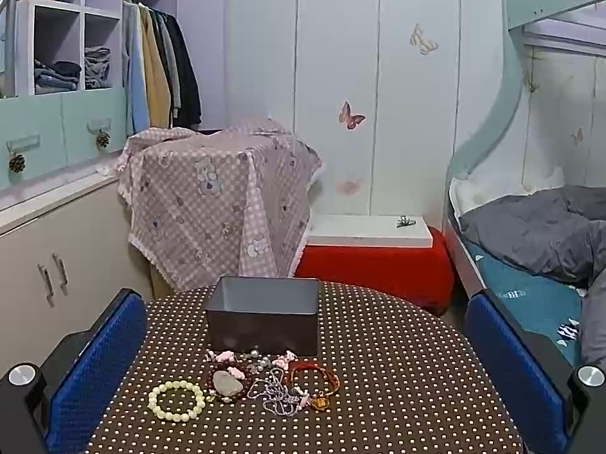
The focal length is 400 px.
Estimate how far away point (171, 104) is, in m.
1.605
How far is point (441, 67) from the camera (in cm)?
176.2
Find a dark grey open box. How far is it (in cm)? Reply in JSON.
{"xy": [263, 315], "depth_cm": 46.7}
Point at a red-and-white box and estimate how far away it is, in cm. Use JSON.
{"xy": [373, 254], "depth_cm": 165.5}
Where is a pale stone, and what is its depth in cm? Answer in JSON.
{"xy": [226, 382], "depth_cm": 41.8}
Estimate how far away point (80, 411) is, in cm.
6.6
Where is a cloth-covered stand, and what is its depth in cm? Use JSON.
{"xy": [216, 200], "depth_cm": 126.8}
